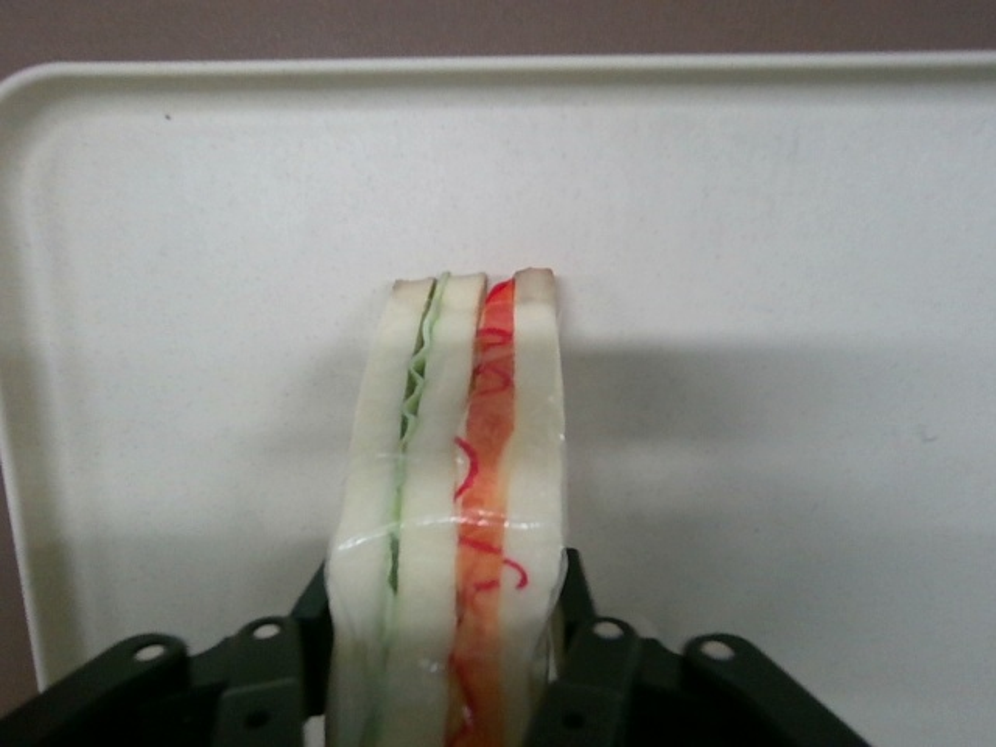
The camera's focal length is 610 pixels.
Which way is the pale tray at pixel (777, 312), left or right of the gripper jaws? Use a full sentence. Relative to my fingers, the pale tray at pixel (777, 312) is on my right.
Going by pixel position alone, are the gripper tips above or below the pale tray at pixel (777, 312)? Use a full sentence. The gripper tips appear below the pale tray at pixel (777, 312) in the camera image.
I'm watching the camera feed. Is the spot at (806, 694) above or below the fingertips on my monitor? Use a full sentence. The spot at (806, 694) appears below the fingertips in the photo.
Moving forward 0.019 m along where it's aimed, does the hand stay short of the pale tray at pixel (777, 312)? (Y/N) Y
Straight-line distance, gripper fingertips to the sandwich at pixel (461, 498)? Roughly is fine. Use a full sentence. The gap from the gripper tips to the sandwich at pixel (461, 498) is around 2 in.
